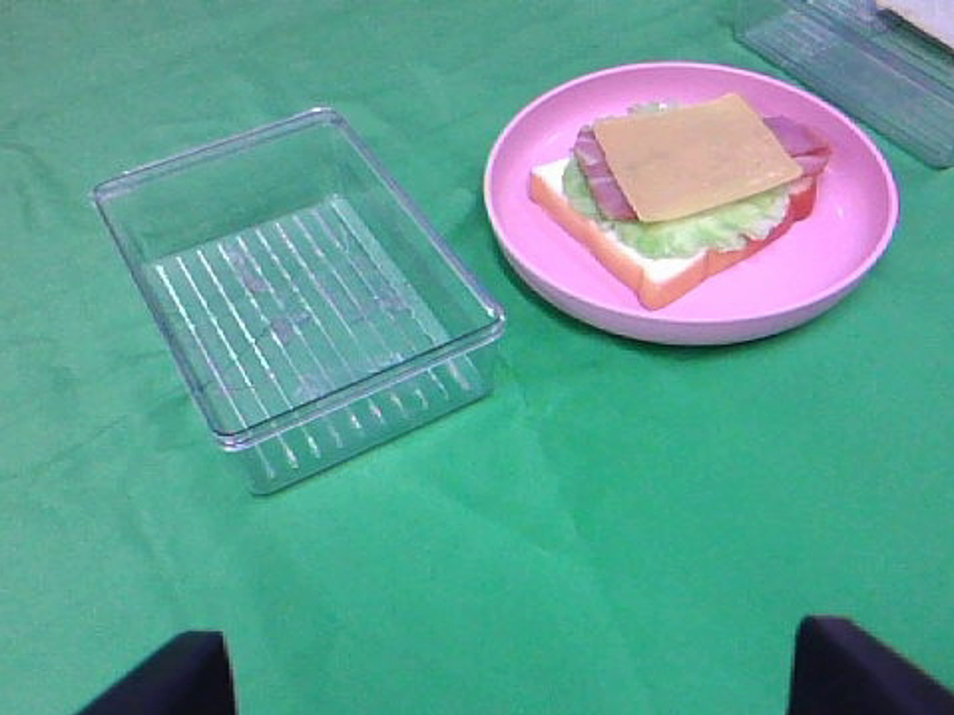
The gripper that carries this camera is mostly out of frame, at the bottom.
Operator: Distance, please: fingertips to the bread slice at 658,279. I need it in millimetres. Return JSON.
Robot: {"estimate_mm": 382}
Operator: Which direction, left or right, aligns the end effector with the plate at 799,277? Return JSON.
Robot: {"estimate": "right"}
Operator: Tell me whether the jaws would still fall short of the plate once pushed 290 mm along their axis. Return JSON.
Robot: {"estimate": true}
